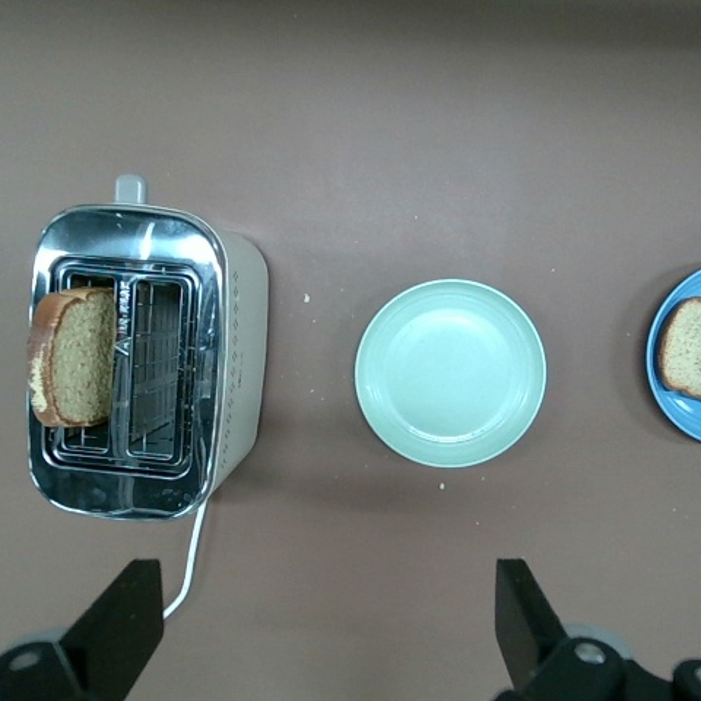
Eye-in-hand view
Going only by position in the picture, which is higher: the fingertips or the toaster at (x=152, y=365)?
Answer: the toaster at (x=152, y=365)
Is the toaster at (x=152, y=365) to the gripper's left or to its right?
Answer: left
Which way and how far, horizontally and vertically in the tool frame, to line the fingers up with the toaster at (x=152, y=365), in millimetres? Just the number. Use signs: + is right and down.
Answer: (-166, -29)
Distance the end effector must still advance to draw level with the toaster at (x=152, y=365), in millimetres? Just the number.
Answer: 300
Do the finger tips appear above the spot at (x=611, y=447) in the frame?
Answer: no
